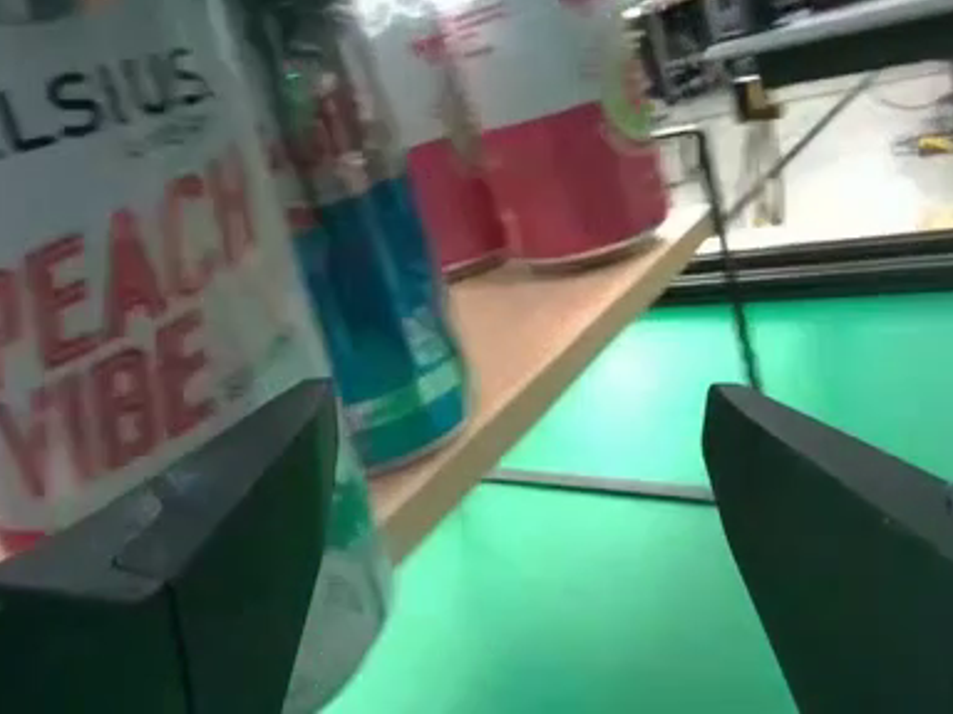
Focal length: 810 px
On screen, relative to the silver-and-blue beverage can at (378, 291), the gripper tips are lower.
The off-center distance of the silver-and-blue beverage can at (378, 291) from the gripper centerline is 26 millimeters left.
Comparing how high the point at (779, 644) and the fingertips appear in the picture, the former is lower.
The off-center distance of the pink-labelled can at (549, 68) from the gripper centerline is 23 millimeters right.
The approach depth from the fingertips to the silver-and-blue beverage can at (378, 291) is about 73 millimeters.
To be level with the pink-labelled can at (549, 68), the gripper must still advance 181 millimeters.
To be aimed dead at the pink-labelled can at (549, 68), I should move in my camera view up.
